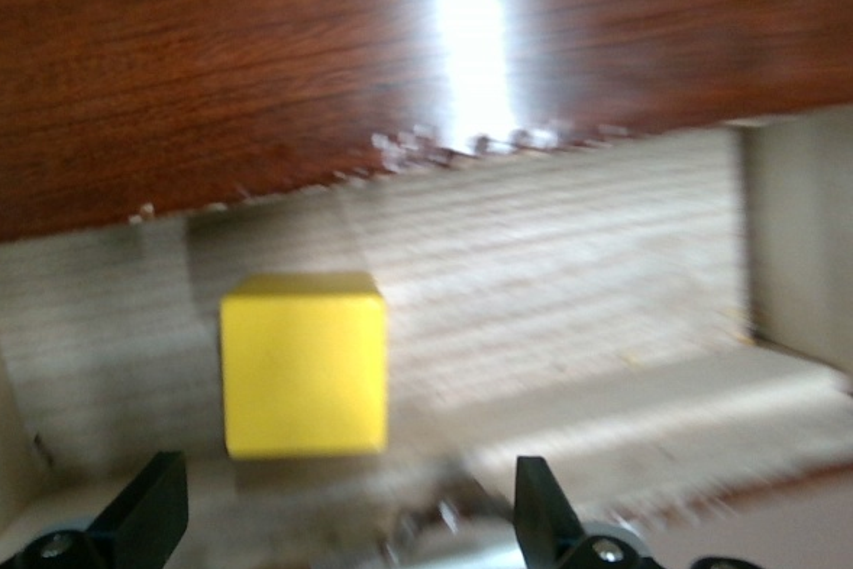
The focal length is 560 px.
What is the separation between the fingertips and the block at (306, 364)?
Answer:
Around 3.4 cm.
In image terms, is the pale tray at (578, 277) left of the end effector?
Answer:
Nope.
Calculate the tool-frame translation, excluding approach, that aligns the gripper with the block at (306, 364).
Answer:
1.5 cm to the left, 2.9 cm up.
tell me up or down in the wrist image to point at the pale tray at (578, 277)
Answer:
Up.
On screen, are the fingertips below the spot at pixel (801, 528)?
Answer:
Nope.
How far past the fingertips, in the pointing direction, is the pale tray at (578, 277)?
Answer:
Around 6.6 cm.
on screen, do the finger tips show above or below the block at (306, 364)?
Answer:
Below.
